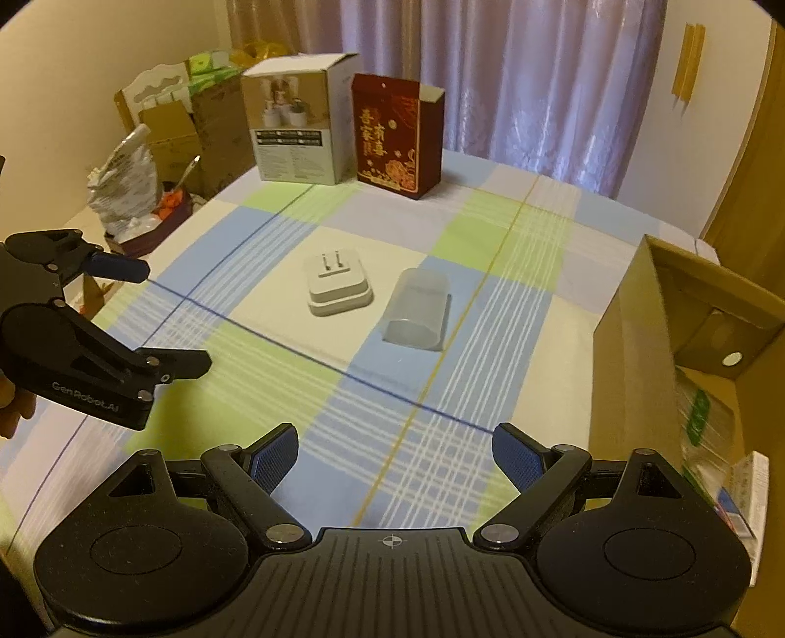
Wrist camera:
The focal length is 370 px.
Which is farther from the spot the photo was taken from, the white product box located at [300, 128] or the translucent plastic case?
The white product box.

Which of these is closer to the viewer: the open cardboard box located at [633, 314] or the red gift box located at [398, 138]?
The open cardboard box.

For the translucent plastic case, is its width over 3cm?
Yes.

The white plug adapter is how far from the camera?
About 33.9cm.

